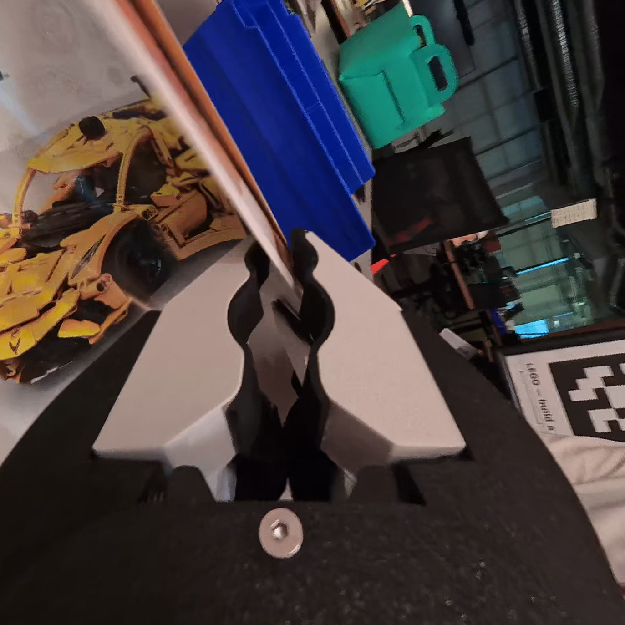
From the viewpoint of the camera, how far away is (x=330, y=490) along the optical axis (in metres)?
0.291

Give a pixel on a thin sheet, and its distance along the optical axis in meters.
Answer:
(181, 88), 0.083 meters

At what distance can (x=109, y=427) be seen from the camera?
2.64 inches

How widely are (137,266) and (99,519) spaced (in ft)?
0.581

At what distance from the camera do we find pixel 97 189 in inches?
7.37

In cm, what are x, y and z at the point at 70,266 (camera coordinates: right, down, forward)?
(-13.0, -2.6, 18.4)

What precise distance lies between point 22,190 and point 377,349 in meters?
0.201

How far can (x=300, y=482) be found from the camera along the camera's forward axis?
29.7 centimetres

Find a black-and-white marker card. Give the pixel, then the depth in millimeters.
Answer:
[616, 395], 737 millimeters

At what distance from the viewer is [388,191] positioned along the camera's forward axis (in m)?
1.365

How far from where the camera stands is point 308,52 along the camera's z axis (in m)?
0.465

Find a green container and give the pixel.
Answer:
[394,78]

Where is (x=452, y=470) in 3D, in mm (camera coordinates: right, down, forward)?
(23, 26, 66)

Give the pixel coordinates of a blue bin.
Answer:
(276, 125)

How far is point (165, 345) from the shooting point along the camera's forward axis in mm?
83

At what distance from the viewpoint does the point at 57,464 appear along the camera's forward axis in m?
0.061

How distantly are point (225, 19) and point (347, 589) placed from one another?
384 millimetres

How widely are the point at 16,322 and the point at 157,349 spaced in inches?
5.14
